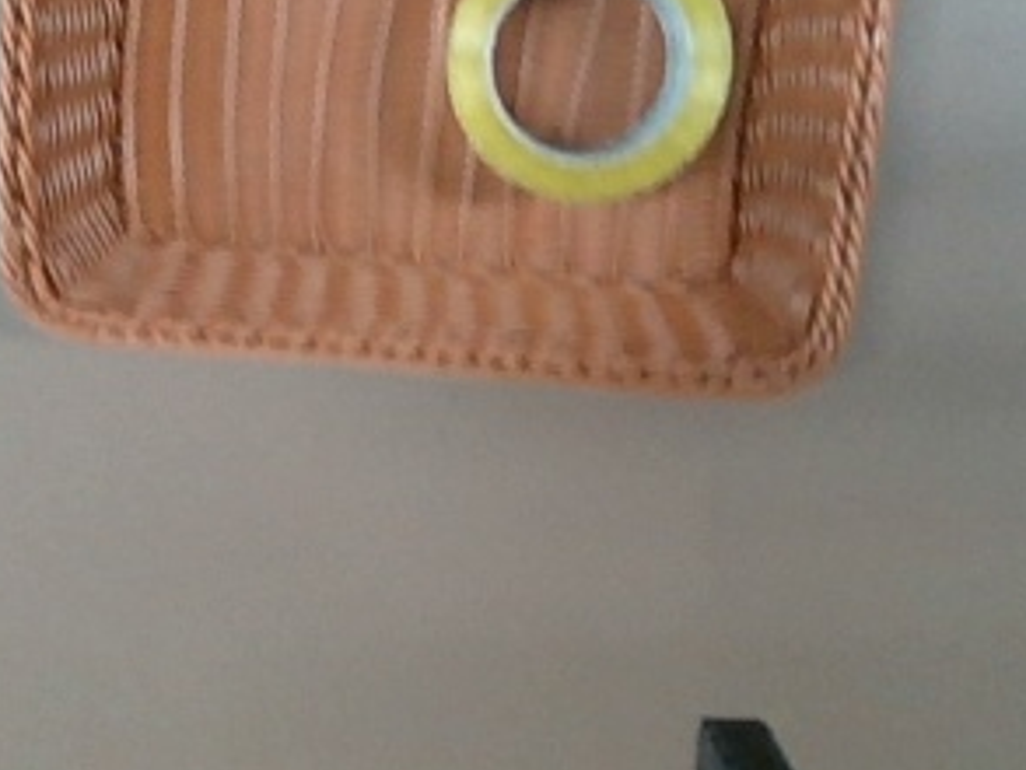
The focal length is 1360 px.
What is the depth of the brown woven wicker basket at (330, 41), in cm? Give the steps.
Actual span ≈ 34.3 cm
Edge pixels: (3, 12), (882, 92)
Span in pixels = √((882 - 3)² + (92 - 12)²) = 883 px
Depth = focal length · actual span / span in pixels = 1360 · 34.3 / 883 = 52.8 cm
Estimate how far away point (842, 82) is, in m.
0.54
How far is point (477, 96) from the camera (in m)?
0.54
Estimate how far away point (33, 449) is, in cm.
61.6
